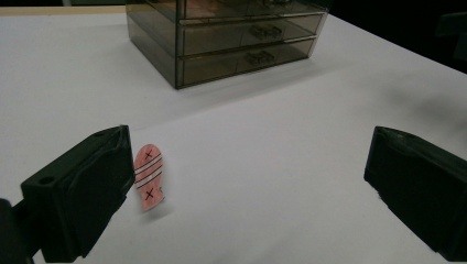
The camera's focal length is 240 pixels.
| the drawer @ (203, 39) breadth | 2.6 cm |
| nearer the camera, the pink tag @ (148, 162) or the drawer @ (203, 39) | the pink tag |
